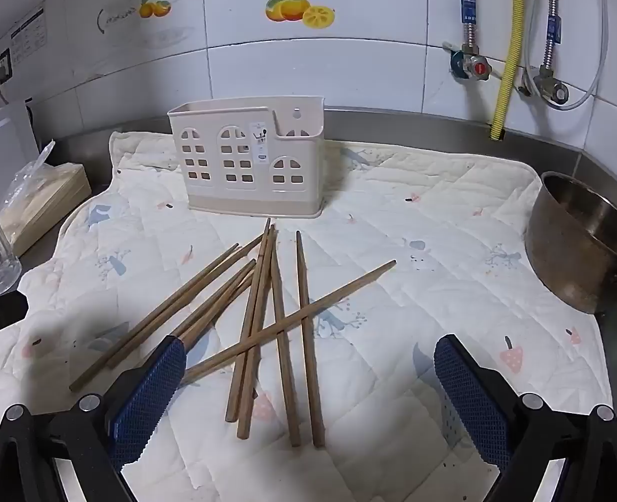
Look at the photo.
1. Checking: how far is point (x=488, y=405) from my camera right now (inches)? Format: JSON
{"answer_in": 2.5}
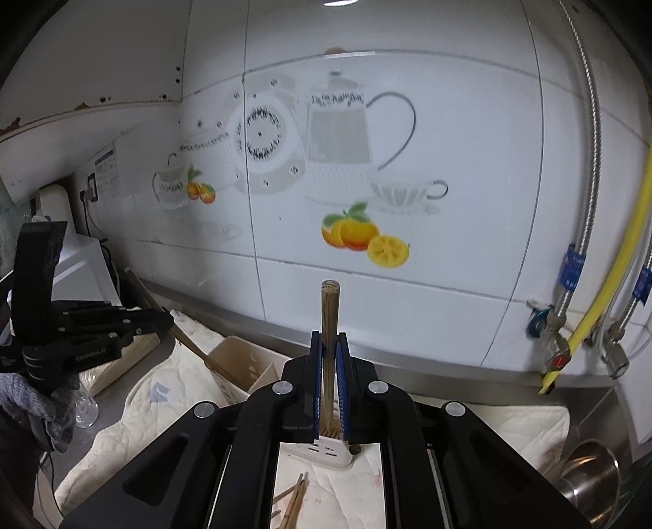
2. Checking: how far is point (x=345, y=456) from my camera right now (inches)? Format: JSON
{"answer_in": 9.4}
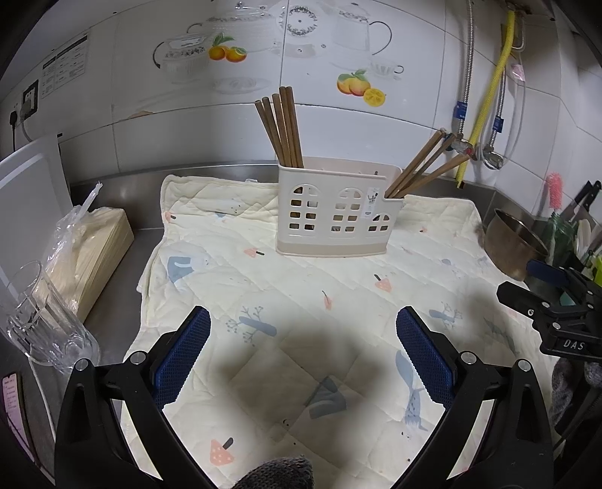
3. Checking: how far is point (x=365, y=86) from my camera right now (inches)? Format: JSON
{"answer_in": 13.6}
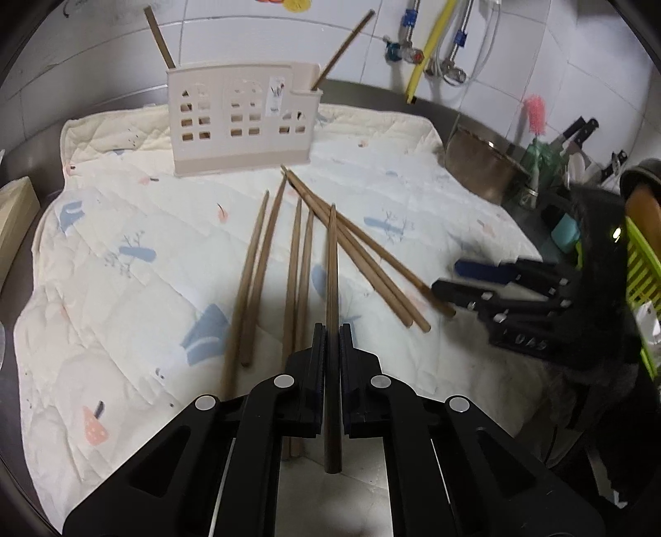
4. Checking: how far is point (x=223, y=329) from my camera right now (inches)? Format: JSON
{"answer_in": 6.3}
